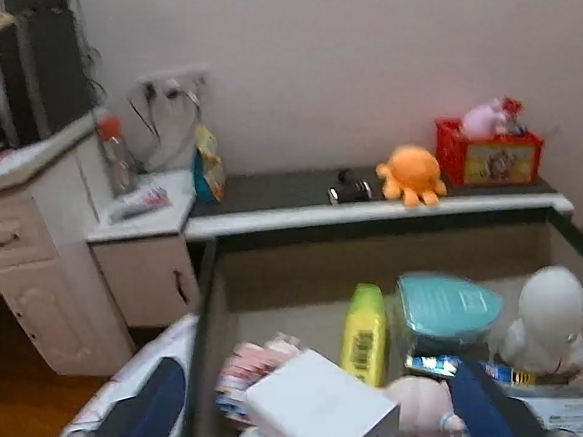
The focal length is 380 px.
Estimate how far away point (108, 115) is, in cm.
104.6
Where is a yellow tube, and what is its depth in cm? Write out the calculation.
Location: (364, 333)
Edge pixels: (342, 333), (388, 337)
Size in pixels = sqrt((388 - 342)^2 + (337 - 333)^2) = 46 px
Actual size ≈ 2.8 cm
Depth = focal length * actual size / size in pixels = 380 * 2.8 / 46 = 23.1 cm
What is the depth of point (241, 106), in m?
1.14
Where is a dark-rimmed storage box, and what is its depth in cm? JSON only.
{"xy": [207, 321], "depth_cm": 21.9}
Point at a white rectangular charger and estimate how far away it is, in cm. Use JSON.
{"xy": [321, 417], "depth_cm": 12.3}
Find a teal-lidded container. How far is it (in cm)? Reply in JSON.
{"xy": [446, 308], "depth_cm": 21.9}
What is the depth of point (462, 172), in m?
1.08
